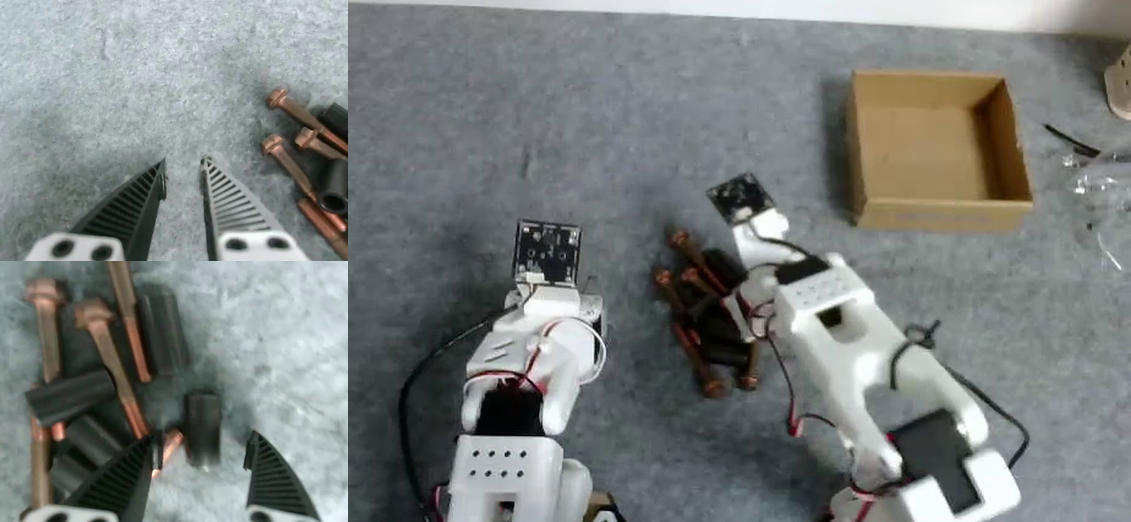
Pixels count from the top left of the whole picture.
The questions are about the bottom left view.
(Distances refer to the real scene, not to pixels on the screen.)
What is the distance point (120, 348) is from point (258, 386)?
71 mm

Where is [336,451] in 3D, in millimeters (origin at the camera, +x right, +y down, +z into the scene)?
(81, 31, 128)

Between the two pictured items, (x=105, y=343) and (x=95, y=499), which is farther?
(x=105, y=343)

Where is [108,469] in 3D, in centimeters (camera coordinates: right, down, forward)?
(-2.7, 3.0, 9.4)

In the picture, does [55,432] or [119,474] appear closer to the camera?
[119,474]

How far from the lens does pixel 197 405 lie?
11.4 centimetres

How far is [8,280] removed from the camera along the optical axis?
116 mm

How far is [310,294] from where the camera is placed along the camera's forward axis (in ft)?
0.390

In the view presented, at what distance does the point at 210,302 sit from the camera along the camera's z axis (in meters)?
0.118

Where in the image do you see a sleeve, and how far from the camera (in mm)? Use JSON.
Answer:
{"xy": [202, 418], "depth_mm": 114}

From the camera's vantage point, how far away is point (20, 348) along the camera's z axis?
0.395ft

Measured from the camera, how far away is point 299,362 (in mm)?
122

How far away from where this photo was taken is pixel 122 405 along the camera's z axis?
11.7 centimetres

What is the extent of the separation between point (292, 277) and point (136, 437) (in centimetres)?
10.9

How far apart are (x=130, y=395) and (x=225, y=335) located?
0.178 feet

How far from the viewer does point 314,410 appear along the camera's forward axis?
4.94 inches

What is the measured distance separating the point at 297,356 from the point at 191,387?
0.180ft
